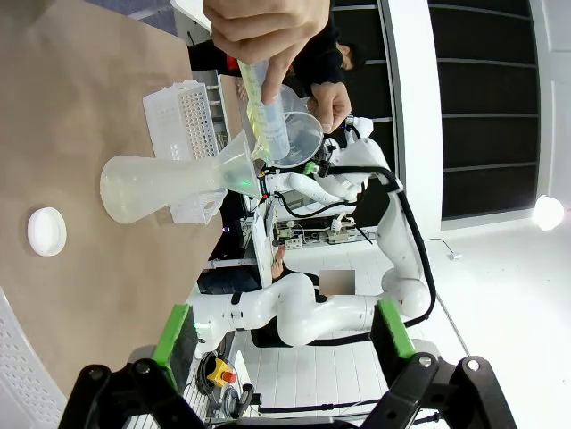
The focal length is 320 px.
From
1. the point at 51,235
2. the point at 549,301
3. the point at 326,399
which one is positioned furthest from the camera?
the point at 549,301

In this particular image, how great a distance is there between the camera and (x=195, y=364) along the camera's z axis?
929mm

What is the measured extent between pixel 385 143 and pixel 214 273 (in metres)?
3.483

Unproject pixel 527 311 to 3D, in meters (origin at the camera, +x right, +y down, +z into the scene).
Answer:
(2.964, 1.100, 3.024)

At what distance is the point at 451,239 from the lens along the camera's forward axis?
15.790ft

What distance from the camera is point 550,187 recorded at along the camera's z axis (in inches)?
161.38

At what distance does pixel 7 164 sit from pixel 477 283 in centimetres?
463.8

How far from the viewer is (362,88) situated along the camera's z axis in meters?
4.464

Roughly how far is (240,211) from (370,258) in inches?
120.06

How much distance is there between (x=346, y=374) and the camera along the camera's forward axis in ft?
9.699

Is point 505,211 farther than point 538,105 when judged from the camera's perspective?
Yes

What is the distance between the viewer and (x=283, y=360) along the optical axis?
3.259 m

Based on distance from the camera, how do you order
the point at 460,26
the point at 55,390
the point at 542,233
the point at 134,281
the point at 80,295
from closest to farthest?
the point at 55,390, the point at 80,295, the point at 134,281, the point at 460,26, the point at 542,233

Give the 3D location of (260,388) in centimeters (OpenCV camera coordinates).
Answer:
(-24.0, 168.4, 295.7)

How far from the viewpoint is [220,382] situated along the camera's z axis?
97.5 cm

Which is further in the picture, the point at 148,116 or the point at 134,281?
the point at 148,116

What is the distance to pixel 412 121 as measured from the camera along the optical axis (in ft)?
14.219

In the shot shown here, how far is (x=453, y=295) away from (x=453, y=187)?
192.8 centimetres

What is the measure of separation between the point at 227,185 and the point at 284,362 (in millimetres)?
3213

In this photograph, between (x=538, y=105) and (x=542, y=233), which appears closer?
(x=538, y=105)

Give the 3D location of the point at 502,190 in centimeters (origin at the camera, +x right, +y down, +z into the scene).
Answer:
(375.2, -51.4, 464.5)

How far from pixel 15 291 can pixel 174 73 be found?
648mm

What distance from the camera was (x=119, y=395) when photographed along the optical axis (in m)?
0.086
